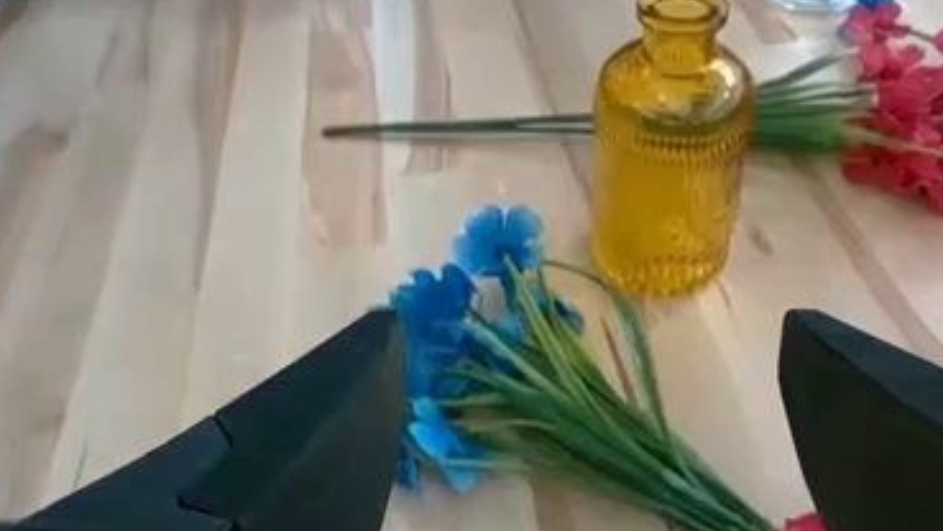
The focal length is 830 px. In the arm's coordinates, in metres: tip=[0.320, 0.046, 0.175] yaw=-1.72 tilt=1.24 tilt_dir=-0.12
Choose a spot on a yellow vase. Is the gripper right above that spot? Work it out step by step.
Yellow vase: at (670, 144)
Going straight down, the gripper lands: below the picture
Gap right in the picture ≈ 0.033 m
Gap up in the picture ≈ 0.189 m
Picture right, in the arm's axes = (cos(yaw), sin(yaw)) = (cos(-1.72), sin(-1.72)) = (-0.149, -0.989)
Picture up, in the arm's axes = (-sin(yaw), cos(yaw)) = (0.989, -0.149)
Move = gap right × picture right + gap up × picture up = 0.033 × (-0.149, -0.989) + 0.189 × (0.989, -0.149) = (0.182, -0.061) m
New position = tip + move = (0.320, 0.046) + (0.182, -0.061) = (0.502, -0.015) m
Distance to move = √(0.182² + (-0.061)²) = 0.192 m
Lined up (within 0.02 m)? 0.192 ≥ 0.02, so no
